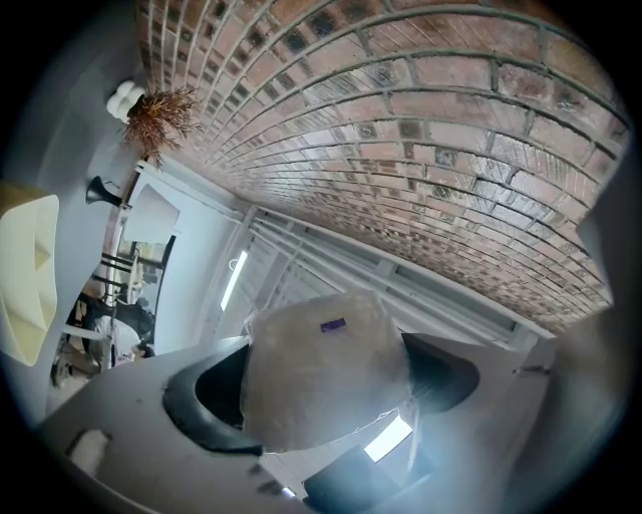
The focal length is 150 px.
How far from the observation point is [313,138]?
391mm

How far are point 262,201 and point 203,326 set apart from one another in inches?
137.07

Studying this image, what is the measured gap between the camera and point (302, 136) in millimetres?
401

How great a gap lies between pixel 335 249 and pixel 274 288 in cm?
118.6

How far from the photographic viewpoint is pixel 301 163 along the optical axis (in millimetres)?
572

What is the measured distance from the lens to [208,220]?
2.739 meters

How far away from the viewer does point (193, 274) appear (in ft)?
9.437

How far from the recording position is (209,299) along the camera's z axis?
2967 mm

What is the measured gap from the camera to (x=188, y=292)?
2885 millimetres

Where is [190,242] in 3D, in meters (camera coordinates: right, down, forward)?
(-2.812, -0.310, 2.624)

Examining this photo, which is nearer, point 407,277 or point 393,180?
point 393,180

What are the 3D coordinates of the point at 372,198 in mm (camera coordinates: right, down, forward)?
(203, -236, 570)

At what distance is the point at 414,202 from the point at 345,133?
30.6cm

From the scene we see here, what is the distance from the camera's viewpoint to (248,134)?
1.610 ft

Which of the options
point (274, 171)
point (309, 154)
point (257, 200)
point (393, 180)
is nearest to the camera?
point (393, 180)

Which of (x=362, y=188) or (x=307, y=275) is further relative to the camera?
(x=307, y=275)

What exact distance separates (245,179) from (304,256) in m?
1.166
